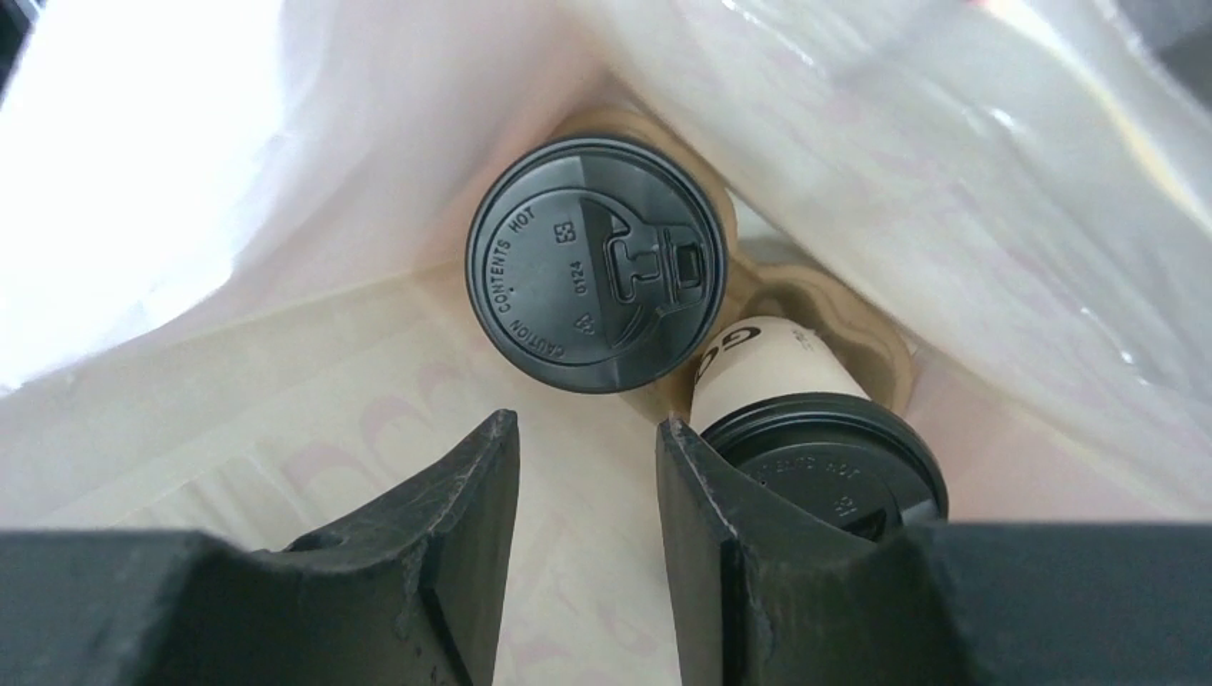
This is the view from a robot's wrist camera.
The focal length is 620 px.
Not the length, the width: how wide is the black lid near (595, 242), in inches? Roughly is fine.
3
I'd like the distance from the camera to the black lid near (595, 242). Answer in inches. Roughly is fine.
8
